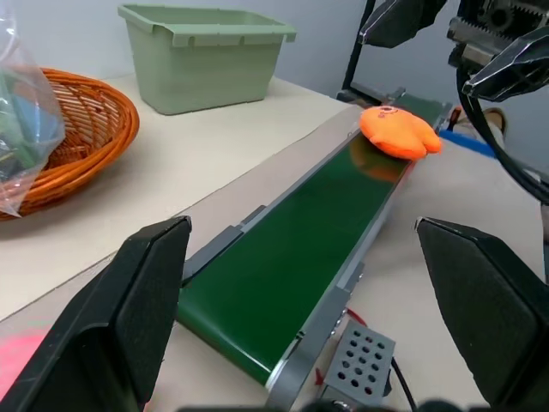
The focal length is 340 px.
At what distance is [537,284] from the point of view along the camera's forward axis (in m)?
0.07

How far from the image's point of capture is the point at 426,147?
0.41 meters

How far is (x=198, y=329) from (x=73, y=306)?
16.0 centimetres

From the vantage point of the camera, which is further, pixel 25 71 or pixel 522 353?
pixel 25 71

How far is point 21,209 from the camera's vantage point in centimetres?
33.0

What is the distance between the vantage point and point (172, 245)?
8.6 cm

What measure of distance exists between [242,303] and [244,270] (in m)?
0.03

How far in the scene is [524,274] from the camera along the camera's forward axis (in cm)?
6.8

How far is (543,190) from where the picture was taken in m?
0.25

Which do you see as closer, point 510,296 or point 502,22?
point 510,296

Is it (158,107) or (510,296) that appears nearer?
(510,296)

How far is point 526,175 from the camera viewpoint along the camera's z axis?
255mm

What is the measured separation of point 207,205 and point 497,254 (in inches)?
14.08

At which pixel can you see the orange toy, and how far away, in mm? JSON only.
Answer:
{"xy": [400, 130], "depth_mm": 407}

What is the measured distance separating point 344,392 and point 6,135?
355 mm

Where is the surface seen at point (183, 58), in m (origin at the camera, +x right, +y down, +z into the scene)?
(-0.143, -0.232, 0.522)

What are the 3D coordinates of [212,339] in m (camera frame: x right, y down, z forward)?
(-0.038, 0.081, 0.205)

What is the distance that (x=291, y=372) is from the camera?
187 mm
